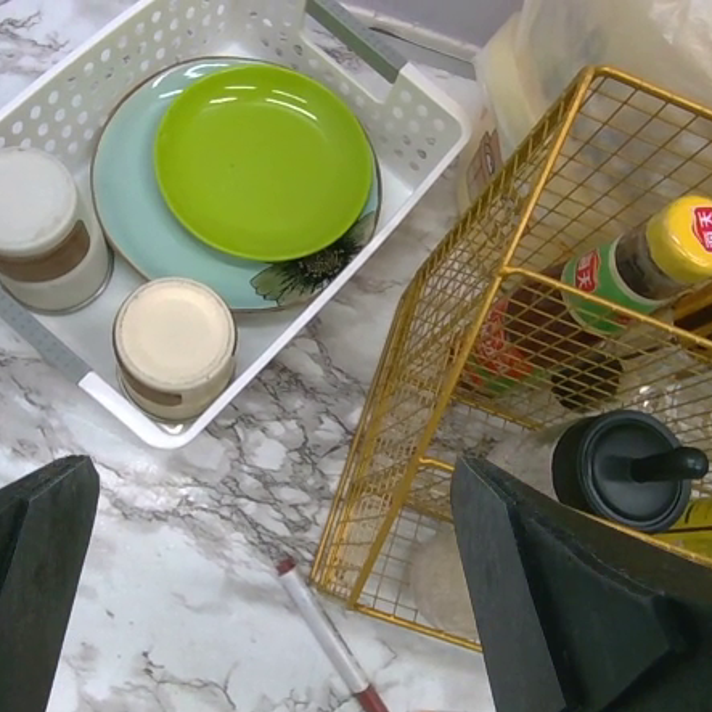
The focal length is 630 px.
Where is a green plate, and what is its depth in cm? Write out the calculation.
Pixel: (265, 161)
Opposite edges: (159, 128), (366, 197)
Span in pixels = √((366 - 159)² + (197 - 128)²) = 218 px
Physical span ≈ 15.1 cm
Depth = focal length · physical span / span in pixels = 630 · 15.1 / 218 = 43.6 cm
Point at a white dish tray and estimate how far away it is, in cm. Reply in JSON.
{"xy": [415, 127], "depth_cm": 43.5}
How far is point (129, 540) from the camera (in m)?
0.399
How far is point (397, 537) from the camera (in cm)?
42.5
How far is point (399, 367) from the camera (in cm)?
39.2
